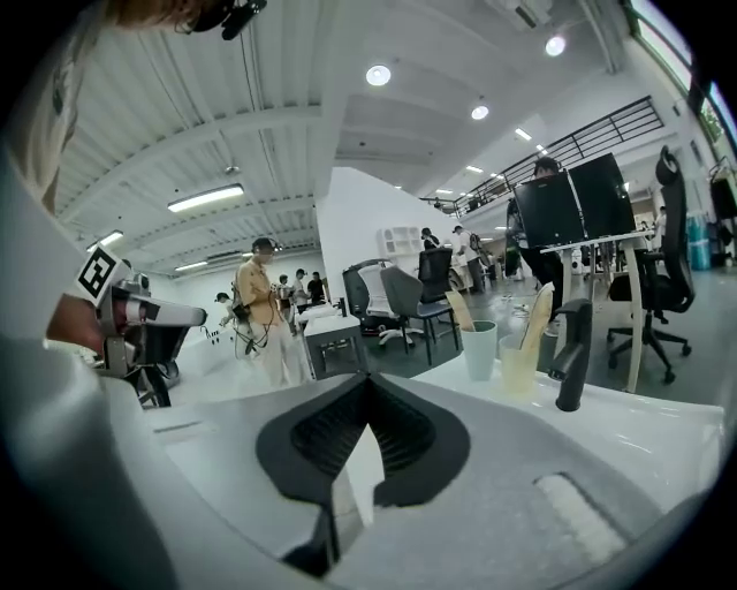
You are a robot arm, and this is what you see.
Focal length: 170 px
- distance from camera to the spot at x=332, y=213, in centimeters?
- 295.3 centimeters.
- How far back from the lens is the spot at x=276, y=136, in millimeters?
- 1445 millimeters.
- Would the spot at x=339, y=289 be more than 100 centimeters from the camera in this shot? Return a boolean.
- True
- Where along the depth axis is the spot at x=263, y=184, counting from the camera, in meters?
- 2.219 meters.
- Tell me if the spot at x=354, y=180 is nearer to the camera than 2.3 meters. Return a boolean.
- False
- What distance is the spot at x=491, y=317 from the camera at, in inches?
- 77.1 inches.
